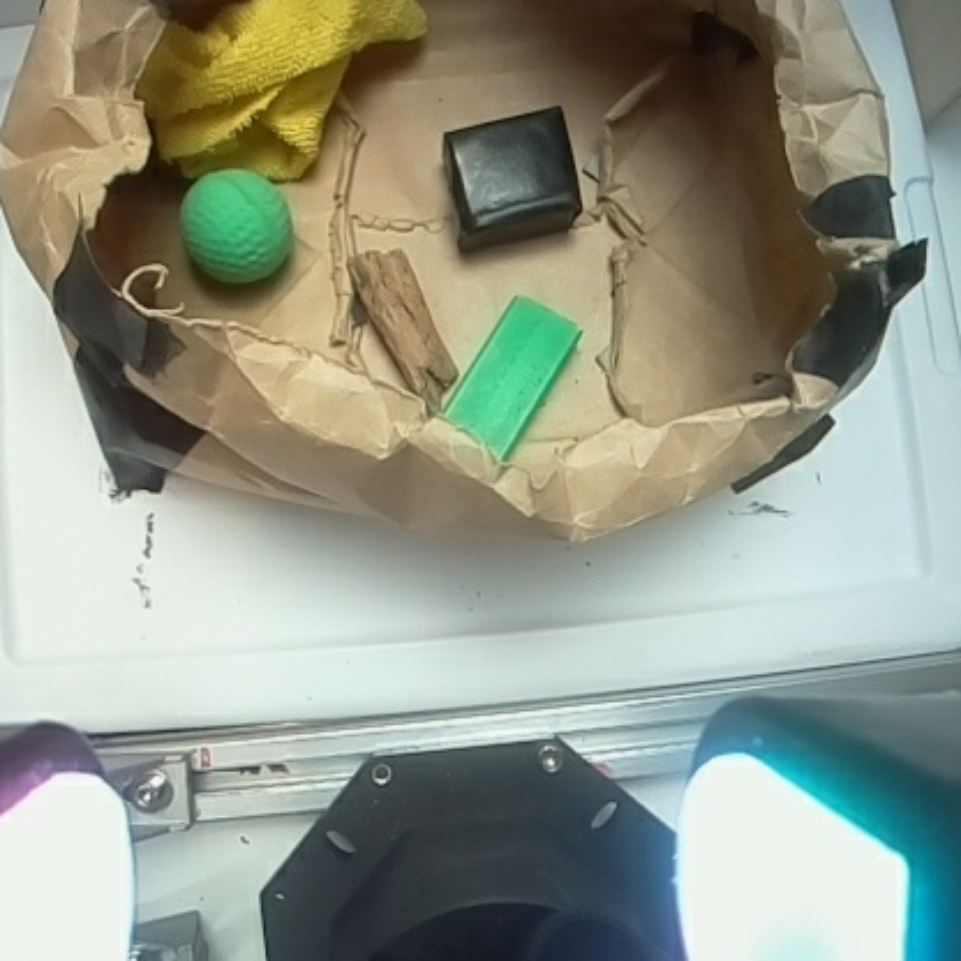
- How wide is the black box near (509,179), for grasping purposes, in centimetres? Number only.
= 4.7
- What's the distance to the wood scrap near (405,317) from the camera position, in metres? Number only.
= 0.280
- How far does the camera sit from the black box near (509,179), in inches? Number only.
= 11.0
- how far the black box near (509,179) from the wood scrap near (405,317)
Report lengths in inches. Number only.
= 2.5
